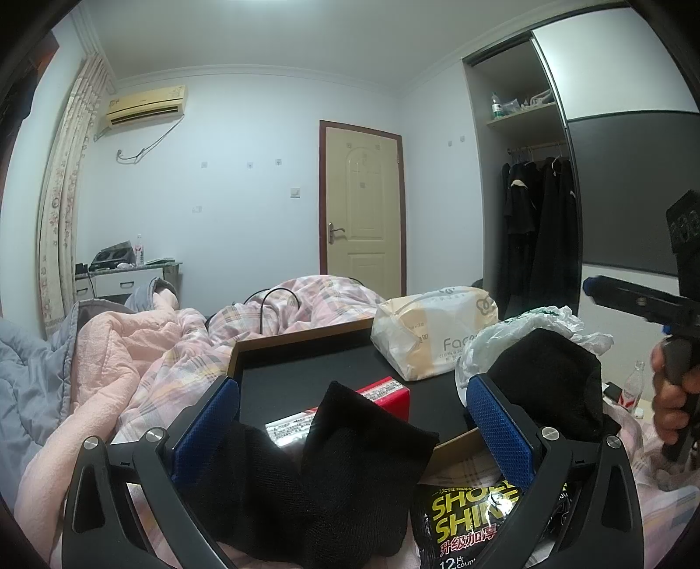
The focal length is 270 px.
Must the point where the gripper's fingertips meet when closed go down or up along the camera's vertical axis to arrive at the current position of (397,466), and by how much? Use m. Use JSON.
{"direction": "down", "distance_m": 0.062}

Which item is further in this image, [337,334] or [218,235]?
[218,235]

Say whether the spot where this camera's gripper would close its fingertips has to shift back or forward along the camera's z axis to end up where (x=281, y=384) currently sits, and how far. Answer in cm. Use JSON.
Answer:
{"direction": "forward", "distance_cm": 14.4}

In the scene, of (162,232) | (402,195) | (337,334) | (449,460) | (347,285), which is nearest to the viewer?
(449,460)

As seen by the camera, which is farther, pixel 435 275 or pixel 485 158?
pixel 435 275

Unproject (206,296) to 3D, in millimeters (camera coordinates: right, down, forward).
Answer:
(-1188, -1, 1970)

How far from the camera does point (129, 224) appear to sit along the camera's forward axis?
1.571 meters

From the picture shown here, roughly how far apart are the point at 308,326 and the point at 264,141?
2.132m

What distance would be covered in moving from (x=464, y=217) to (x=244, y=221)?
178.5 centimetres

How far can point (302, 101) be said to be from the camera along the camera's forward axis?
80.15 inches

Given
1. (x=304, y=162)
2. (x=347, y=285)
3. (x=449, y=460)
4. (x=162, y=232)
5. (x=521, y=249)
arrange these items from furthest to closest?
(x=304, y=162) → (x=162, y=232) → (x=521, y=249) → (x=347, y=285) → (x=449, y=460)

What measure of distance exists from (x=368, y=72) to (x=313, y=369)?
2.984 meters

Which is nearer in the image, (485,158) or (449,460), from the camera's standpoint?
(449,460)

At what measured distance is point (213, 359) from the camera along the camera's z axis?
24.7cm

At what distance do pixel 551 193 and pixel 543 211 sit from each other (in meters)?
0.101

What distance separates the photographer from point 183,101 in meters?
1.465

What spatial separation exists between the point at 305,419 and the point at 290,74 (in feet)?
9.606

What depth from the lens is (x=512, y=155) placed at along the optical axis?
1.236 metres

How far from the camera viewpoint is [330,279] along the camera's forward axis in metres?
0.668

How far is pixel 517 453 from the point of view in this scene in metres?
0.060

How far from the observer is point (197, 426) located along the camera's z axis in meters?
0.070

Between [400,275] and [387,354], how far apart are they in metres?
2.498

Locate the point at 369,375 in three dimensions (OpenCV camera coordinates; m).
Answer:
(0.018, 0.085, 0.284)

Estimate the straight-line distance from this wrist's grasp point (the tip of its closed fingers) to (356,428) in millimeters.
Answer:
38

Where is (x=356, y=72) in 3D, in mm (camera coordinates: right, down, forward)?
(47, -2317, 2057)

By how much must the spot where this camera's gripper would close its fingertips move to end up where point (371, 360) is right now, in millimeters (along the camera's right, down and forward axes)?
(23, 41, 185)

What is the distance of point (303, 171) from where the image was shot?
2.172 m
